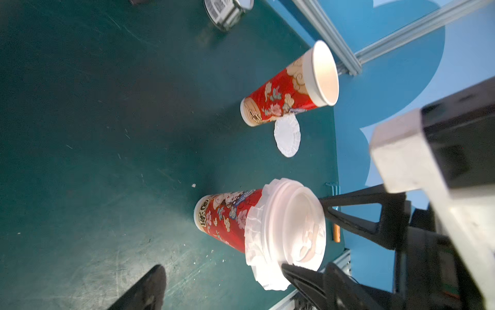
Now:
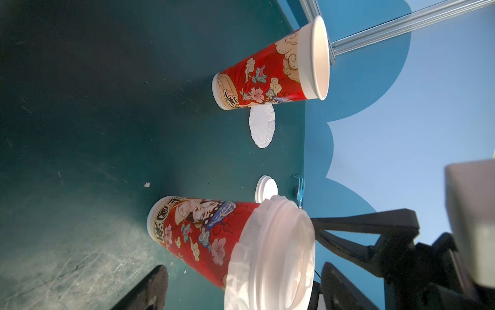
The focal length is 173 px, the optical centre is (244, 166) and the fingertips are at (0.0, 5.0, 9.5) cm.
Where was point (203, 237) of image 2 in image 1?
[232, 212]
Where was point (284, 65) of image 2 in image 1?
[293, 83]
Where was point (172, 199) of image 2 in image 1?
[211, 195]
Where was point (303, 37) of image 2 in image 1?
[306, 59]
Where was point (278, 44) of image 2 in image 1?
[288, 68]
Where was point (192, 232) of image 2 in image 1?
[225, 211]
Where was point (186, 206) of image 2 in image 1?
[220, 196]
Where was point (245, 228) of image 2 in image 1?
[259, 200]
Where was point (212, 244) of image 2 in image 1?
[238, 216]
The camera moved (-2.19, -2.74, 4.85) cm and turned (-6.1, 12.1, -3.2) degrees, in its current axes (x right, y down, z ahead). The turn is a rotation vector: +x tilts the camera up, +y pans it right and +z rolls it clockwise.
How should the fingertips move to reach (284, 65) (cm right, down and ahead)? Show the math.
Match in image 1: (293, 83)
Lens distortion: small
Without the rotation = (293, 83) rotated by (6.1, -12.1, 3.2) degrees = (262, 65)
Parallax in x = 262 - 284 = -22 px
Pixels from centre = 262 - 244 = 18 px
Depth = (focal length × move right - pixels from centre × move ahead) / parallax = (173 × (-2.19) - 18 × 4.85) / (-22) = (-378.87 - 87.3) / (-22) = -466.17 / (-22) = 21.2 cm
Right of the camera ≈ 4.9 cm
Down from the camera ≈ -11.6 cm
From the fingertips = (right, down, depth) - fingertips = (4.9, -11.6, 21.2) - (0.0, 5.0, 9.5) = (4.9, -16.6, 11.7) cm
Would closing now pinch that exact spot? no
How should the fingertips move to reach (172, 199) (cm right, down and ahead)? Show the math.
Match in image 1: (211, 195)
Lens distortion: small
Without the rotation = (211, 195) rotated by (6.1, -12.1, 3.2) degrees = (170, 175)
Parallax in y = 175 - 199 = -24 px
Pixels from centre = 175 - 166 = 9 px
Depth = (focal length × move down - pixels from centre × move ahead) / parallax = (173 × (-2.74) - 9 × 4.85) / (-24) = (-474.02 - 43.65) / (-24) = -517.67 / (-24) = 21.6 cm
Right of the camera ≈ -8.9 cm
Down from the camera ≈ 3.9 cm
From the fingertips = (right, down, depth) - fingertips = (-8.9, 3.9, 21.6) - (0.0, 5.0, 9.5) = (-8.9, -1.1, 12.1) cm
Would closing now pinch that exact spot? no
